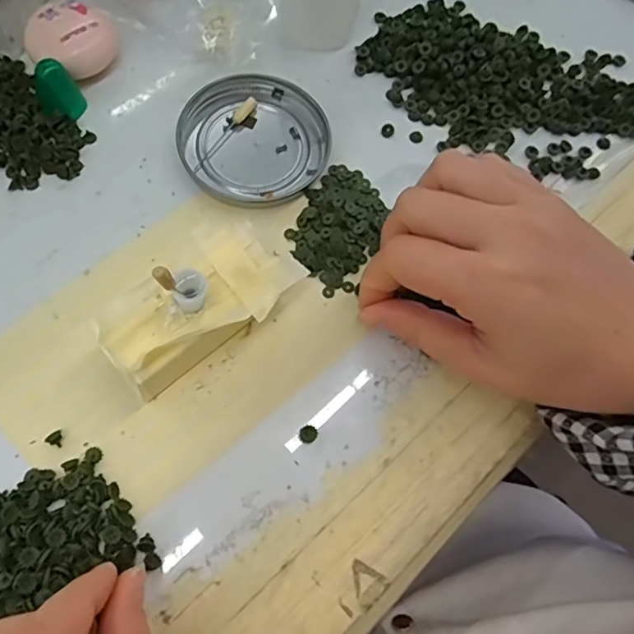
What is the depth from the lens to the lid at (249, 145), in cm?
29.3
